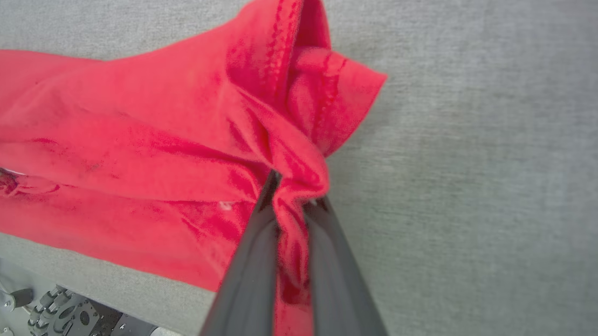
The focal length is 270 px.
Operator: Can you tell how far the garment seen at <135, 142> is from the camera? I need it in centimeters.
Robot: 14.6cm
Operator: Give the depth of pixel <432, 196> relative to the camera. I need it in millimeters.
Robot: 121mm
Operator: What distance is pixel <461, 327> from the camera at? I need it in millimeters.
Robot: 123mm
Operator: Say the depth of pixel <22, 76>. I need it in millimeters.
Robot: 174mm
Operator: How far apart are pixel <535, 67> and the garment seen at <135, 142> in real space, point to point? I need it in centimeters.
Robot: 19.9cm
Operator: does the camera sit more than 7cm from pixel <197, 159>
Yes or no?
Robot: Yes
